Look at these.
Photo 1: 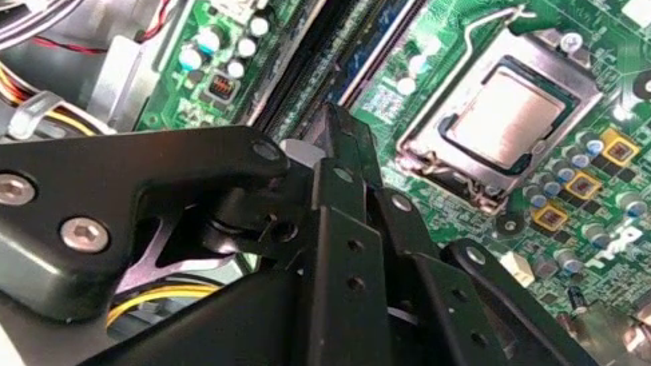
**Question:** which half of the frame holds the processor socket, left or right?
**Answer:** Right.

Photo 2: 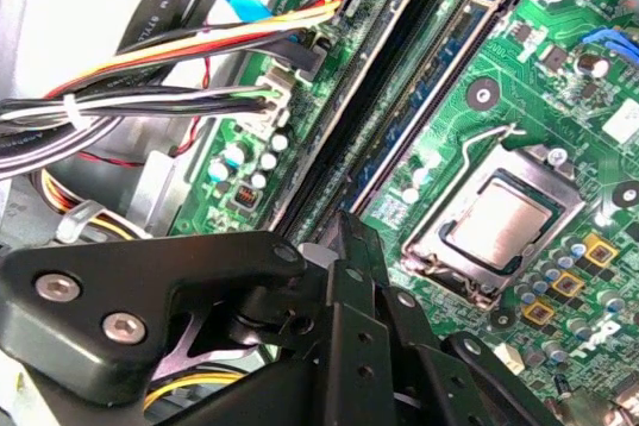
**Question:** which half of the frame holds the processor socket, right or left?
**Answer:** Right.

